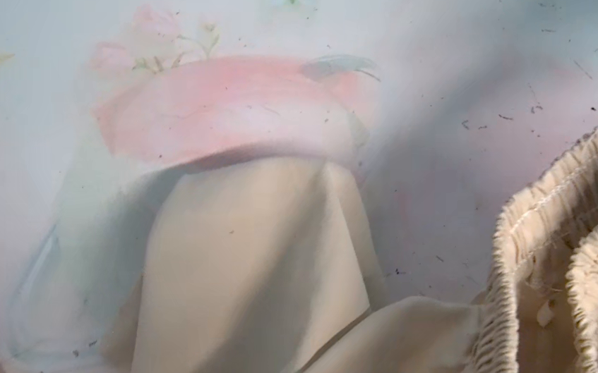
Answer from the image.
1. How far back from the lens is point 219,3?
Estimated at 35.8 cm.
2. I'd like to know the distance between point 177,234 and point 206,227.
Somewhere around 1.5 cm.
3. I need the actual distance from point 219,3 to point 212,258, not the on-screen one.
About 18.5 cm.
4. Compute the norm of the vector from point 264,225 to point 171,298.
My estimate is 5.7 cm.
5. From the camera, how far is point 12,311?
It's about 25.1 cm away.
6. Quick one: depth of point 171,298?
Its depth is about 22.8 cm.
